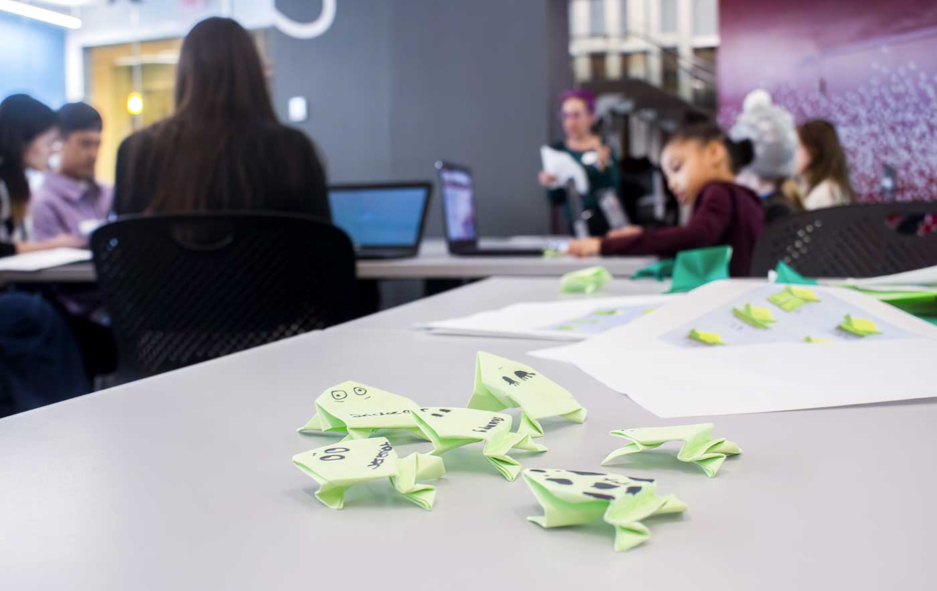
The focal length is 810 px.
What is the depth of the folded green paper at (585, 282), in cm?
122.9
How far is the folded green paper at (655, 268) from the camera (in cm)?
143.0
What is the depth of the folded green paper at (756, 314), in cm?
72.6
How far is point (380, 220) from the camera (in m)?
2.582
